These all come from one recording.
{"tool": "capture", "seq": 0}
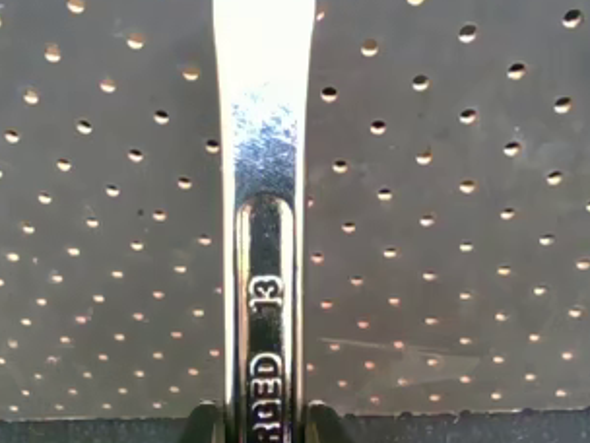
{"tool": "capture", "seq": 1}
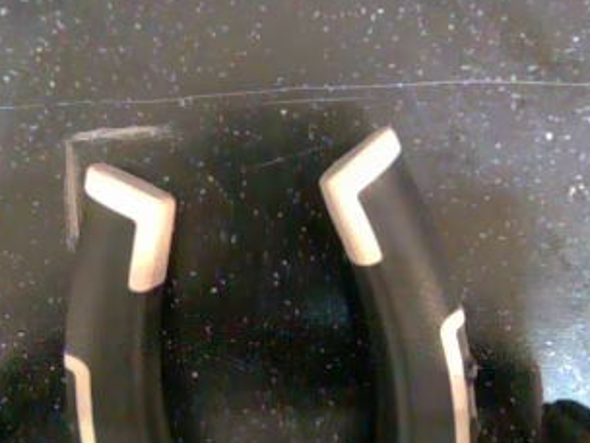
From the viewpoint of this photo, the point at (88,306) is 8.3 centimetres away.
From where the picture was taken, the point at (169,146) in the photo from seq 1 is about 9.6 centimetres away.
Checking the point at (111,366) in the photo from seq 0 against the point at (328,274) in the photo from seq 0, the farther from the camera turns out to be the point at (111,366) in the photo from seq 0.
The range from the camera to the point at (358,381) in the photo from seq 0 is 27.8 centimetres.
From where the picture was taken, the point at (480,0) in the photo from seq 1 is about 9.8 centimetres away.
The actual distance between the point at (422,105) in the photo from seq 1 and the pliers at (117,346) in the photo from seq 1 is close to 5.8 centimetres.
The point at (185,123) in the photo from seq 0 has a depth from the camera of 19.2 centimetres.
